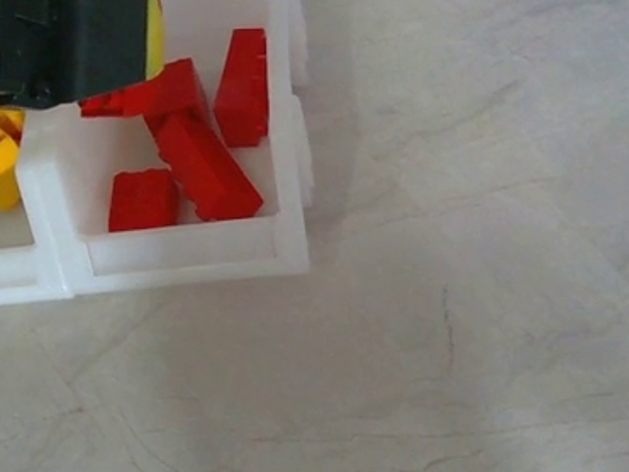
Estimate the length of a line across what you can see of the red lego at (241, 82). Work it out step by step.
Real size ~ 7.1 cm
Edges: (241, 29), (241, 146)
Size in the image = 146 - 29 = 117 px
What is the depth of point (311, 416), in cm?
31.0
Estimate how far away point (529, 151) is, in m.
0.356
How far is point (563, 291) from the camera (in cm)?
31.6
